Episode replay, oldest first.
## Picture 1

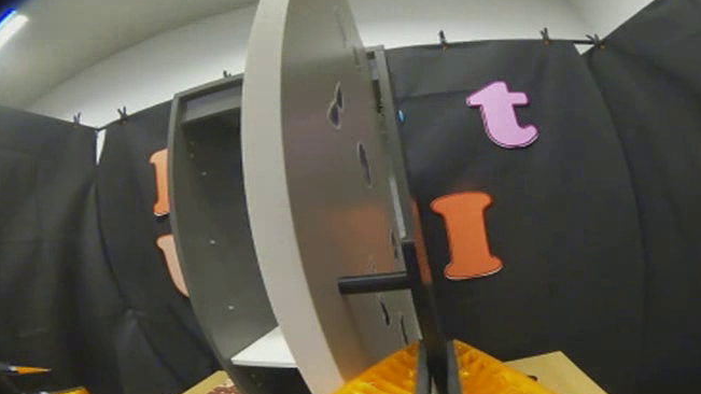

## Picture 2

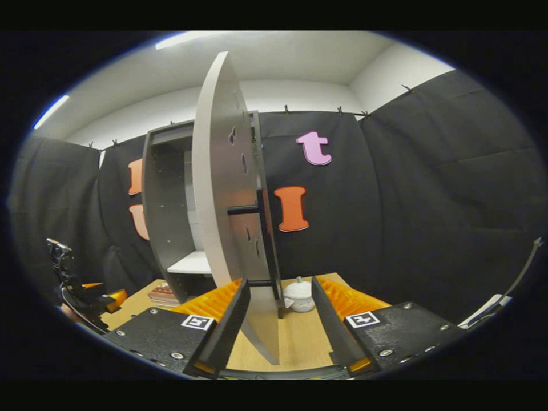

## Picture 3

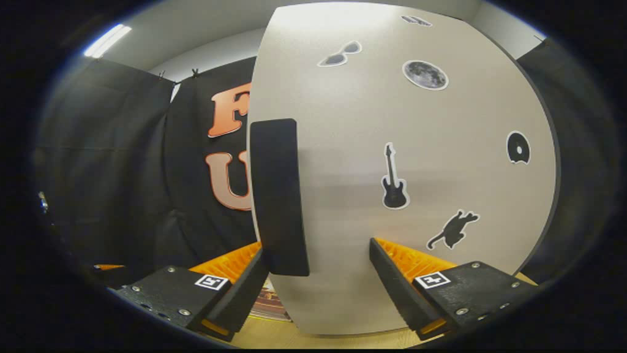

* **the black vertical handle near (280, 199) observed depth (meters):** 0.129
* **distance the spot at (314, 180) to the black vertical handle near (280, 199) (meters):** 0.043
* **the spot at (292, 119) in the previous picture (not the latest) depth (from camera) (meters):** 0.977
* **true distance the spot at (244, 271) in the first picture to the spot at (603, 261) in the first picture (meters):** 1.042
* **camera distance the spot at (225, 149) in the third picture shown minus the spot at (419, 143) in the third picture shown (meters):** 0.495
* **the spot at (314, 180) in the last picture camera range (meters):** 0.161
